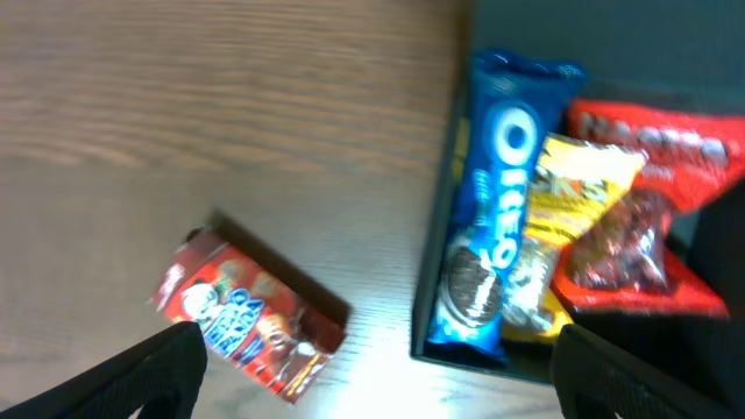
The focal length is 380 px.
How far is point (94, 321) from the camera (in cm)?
34.2
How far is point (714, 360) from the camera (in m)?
0.241
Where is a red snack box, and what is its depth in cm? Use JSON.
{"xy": [270, 333], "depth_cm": 28.0}
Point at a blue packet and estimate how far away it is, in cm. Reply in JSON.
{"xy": [524, 87], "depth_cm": 20.1}
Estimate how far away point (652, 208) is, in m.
0.237
